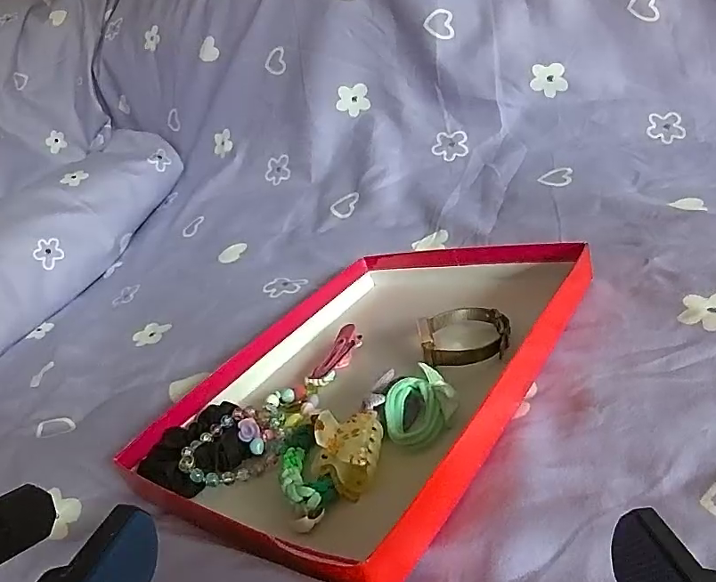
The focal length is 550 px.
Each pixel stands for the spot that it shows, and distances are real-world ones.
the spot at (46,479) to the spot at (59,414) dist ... 112 millimeters
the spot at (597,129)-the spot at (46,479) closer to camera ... the spot at (46,479)
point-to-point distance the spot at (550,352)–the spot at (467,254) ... 144 millimeters
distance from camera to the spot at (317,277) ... 533 millimeters
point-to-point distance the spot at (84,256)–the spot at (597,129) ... 678 millimeters
